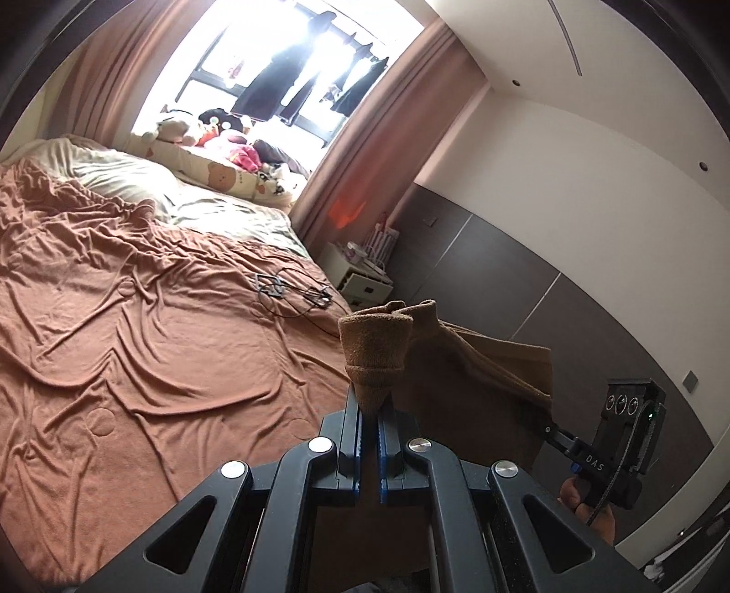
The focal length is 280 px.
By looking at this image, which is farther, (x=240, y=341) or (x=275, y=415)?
(x=240, y=341)

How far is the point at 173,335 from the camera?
52.5 centimetres

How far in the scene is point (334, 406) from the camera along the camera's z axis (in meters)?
0.648

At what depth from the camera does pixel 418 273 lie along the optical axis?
2.008 metres

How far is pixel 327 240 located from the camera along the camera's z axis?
201.6 centimetres

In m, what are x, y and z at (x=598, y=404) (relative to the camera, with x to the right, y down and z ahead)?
(1.229, 0.470, 1.046)

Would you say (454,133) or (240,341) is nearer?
(240,341)

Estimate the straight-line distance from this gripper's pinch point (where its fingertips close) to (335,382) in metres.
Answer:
0.626

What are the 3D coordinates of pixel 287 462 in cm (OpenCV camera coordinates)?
(-2.3, 4.2, 7.1)

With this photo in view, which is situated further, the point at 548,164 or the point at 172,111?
the point at 548,164

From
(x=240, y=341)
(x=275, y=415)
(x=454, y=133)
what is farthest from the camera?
(x=454, y=133)

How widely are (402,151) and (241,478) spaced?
7.017 feet

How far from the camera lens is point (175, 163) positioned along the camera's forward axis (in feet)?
3.949

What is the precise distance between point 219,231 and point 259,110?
1202 millimetres

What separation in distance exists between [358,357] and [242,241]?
1.139 m

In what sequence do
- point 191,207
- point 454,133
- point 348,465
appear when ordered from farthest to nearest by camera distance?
point 454,133, point 191,207, point 348,465

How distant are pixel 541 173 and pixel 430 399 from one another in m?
1.945

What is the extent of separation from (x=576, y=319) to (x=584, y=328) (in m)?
0.071

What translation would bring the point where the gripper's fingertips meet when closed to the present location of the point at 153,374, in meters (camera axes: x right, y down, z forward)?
(-0.394, 0.074, 0.269)

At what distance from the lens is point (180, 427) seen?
0.361 metres

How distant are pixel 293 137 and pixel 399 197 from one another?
1.029 metres

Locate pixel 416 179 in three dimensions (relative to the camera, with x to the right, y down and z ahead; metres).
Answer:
(0.429, -1.157, 2.155)

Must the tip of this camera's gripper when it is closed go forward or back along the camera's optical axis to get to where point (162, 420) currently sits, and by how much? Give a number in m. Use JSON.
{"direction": "forward", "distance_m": 0.219}

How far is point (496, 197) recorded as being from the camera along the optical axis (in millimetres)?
1641

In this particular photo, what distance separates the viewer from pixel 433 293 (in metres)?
1.898

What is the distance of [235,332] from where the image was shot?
0.669 m

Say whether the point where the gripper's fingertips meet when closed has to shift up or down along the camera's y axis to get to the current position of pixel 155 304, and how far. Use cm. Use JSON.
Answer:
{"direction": "up", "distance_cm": 6.2}
